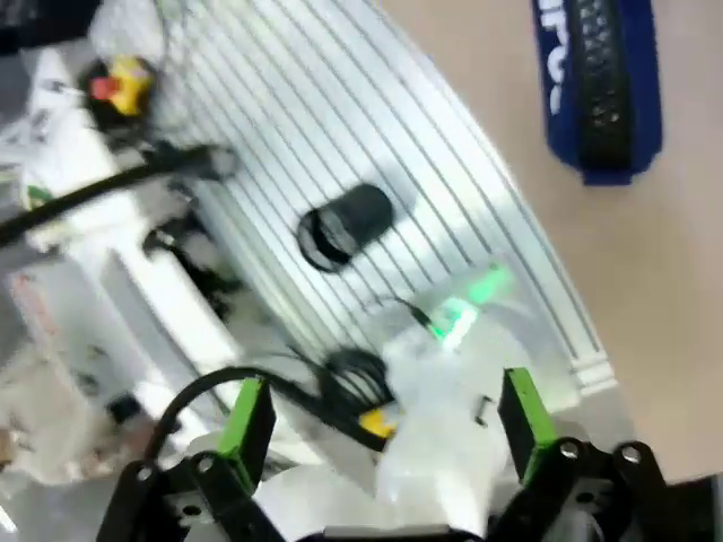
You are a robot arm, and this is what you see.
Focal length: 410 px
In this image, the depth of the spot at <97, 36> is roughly 62.6 cm.
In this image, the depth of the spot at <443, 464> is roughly 31.8 cm.
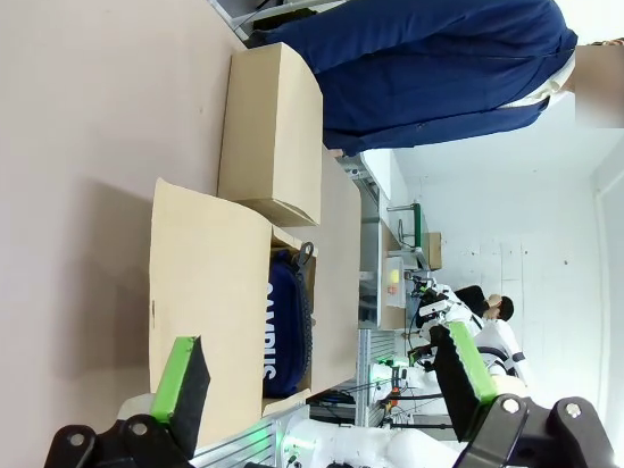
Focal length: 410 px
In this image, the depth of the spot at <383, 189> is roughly 191.9 cm.
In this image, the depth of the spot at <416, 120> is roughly 83.1 cm.
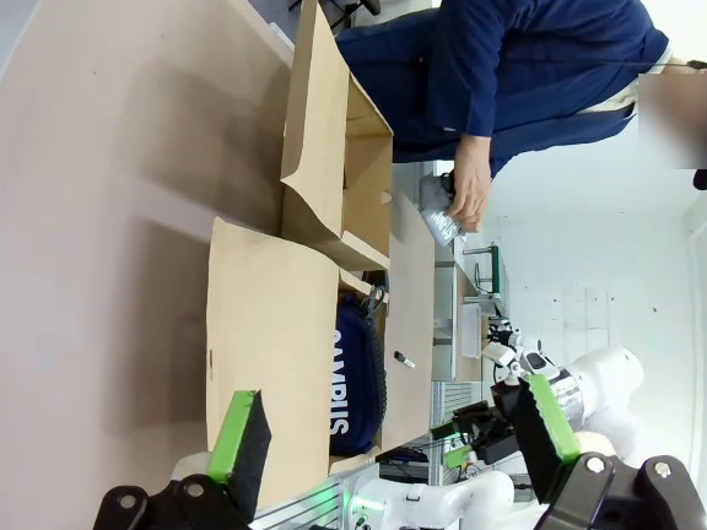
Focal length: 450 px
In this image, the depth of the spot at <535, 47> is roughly 69.8 cm.
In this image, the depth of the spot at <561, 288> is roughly 359.2 cm.
